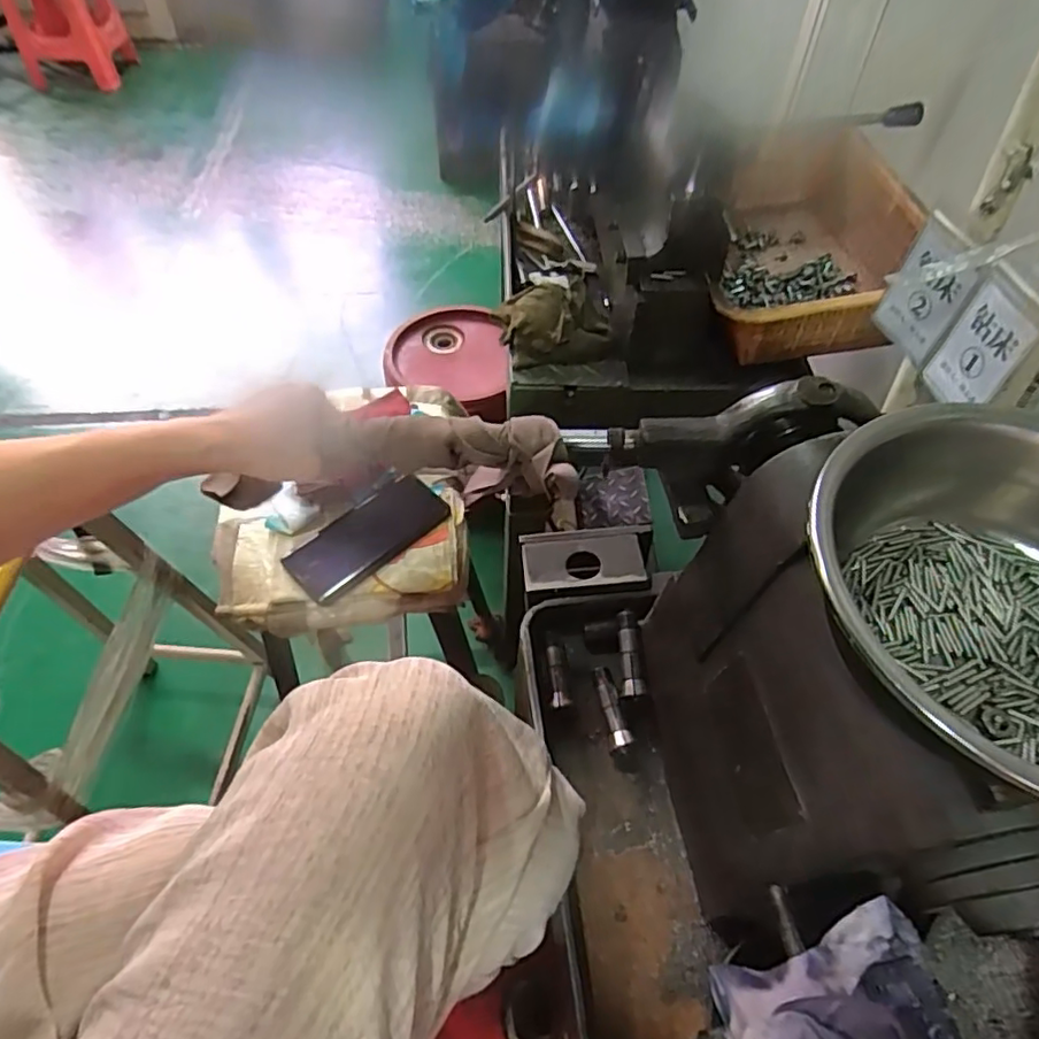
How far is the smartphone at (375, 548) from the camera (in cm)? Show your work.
Edges: (298, 587), (433, 491)
Real span across the line of sight ≈ 16.6 cm
Apparent span = √((433 − 298)² + (587 − 491)²) = 166 px
Focal length ≈ 660 px
Distance from the camera = focal length × real span ÷ apparent span = 660 × 16.6 ÷ 166 = 66.0 cm
